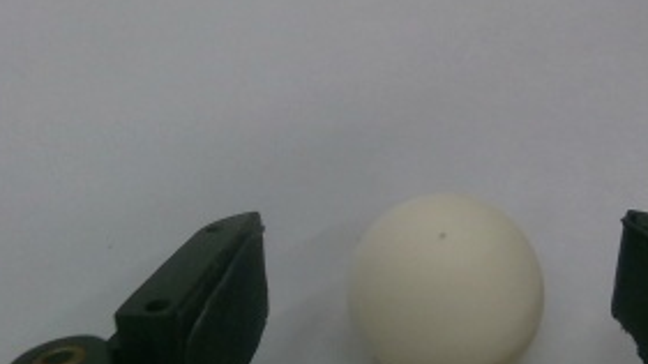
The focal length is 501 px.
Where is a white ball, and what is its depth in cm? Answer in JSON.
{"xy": [446, 289], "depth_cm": 8.4}
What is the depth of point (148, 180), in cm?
13.3
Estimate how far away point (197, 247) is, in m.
0.08
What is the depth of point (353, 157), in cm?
14.6
